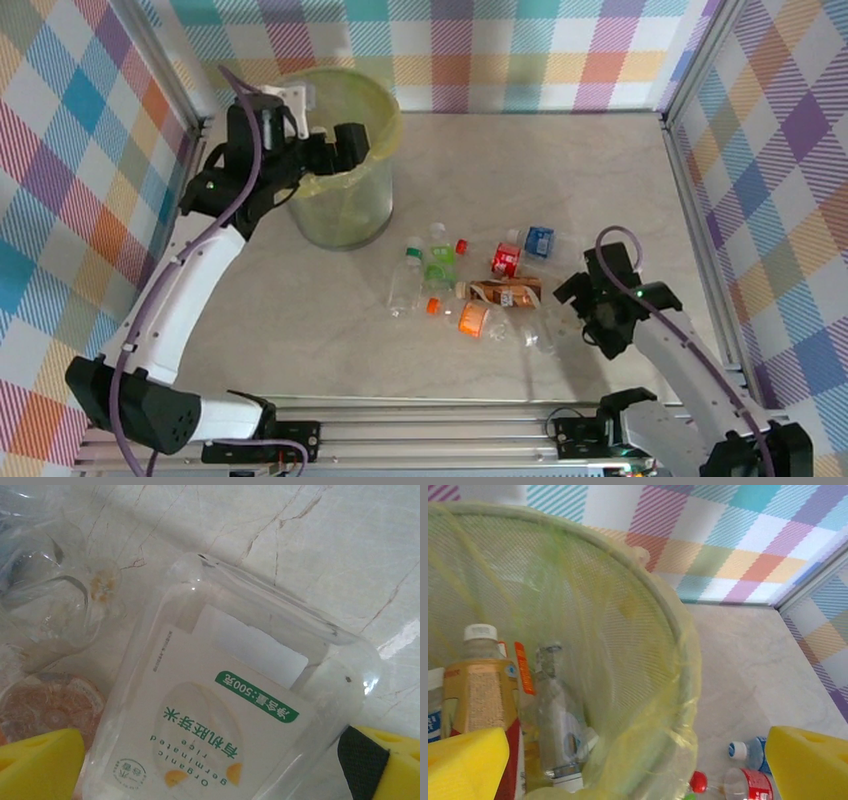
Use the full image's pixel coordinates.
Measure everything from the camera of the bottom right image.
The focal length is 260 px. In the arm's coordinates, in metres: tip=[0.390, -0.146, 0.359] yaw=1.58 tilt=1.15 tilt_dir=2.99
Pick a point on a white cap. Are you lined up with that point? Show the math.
White cap: at (481, 632)
Going straight down, the gripper lands at: (592, 779)
Gap right in the picture ~ -0.116 m
Gap up in the picture ~ 0.147 m
Picture right, in the arm's axes = (cos(yaw), sin(yaw)) = (cos(1.58), sin(1.58)) = (-0.009, 1.000)
Picture up, in the arm's axes = (-sin(yaw), cos(yaw)) = (-1.000, -0.009)
Move = gap right * picture right + gap up * picture up = -0.116 * (-0.009, 1.000) + 0.147 * (-1.000, -0.009) = (-0.146, -0.117) m
Target = tip + move = (0.390, -0.146) + (-0.146, -0.117) = (0.244, -0.263) m
Length of the move = sqrt((-0.146)**2 + (-0.117)**2) = 0.187 m
Lined up (within 0.02 m)? 0.187 >= 0.02, so no
